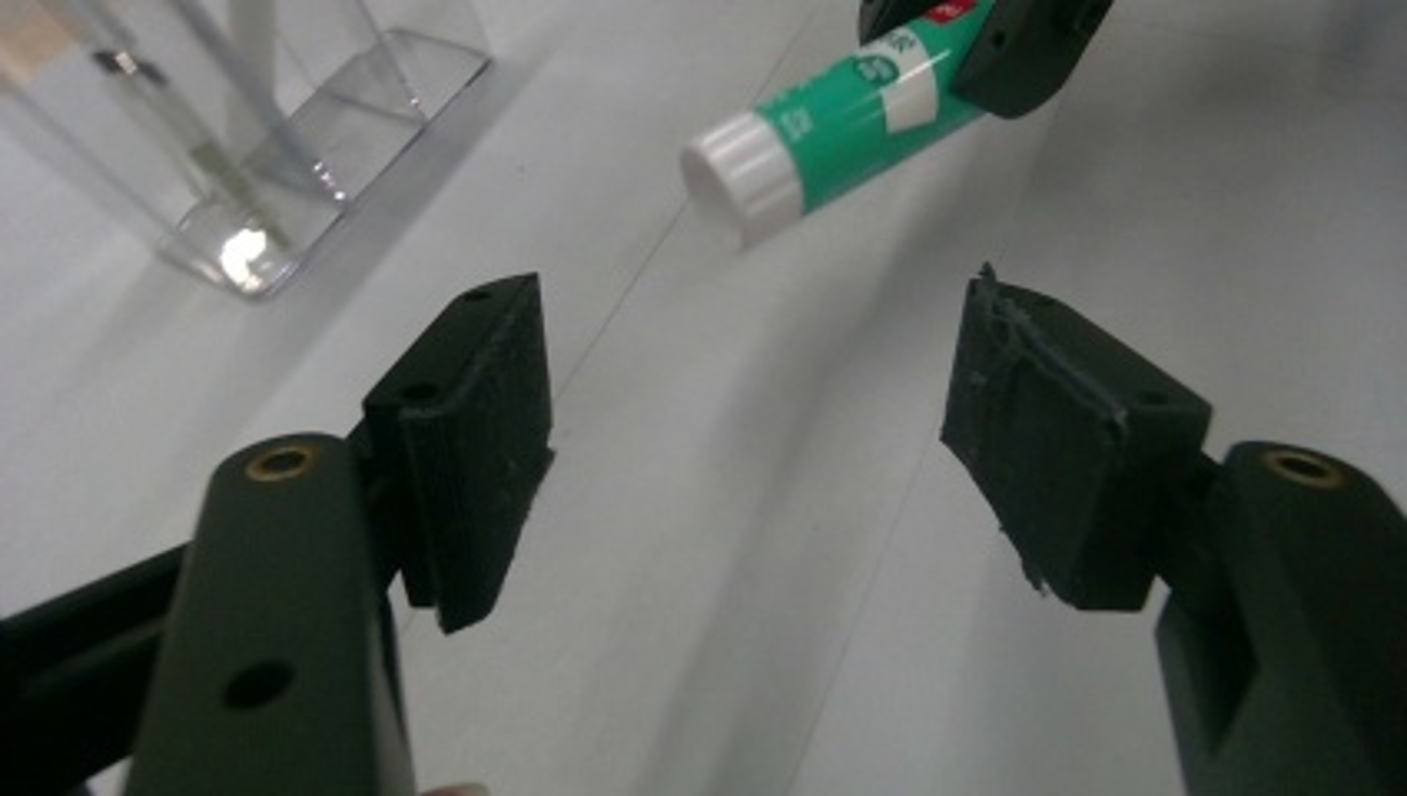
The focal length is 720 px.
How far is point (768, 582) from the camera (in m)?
0.163
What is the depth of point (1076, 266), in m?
0.193
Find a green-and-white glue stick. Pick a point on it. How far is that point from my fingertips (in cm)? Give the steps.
Where the fingertips would meet: pixel (735, 367), depth ~ 10.8 cm
Green-and-white glue stick: pixel (847, 124), depth ~ 13.9 cm
Ahead = object depth - fingertip depth = 13.9 - 10.8 = 3.1 cm
Right of the fingertips ~ 2.3 cm
Down from the fingertips ~ -4.9 cm
Distance = sqrt(ahead**2 + right**2 + down**2) = sqrt(3.1**2 + 2.3**2 + (-4.9)**2) = 6.2 cm
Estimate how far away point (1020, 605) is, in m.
0.154
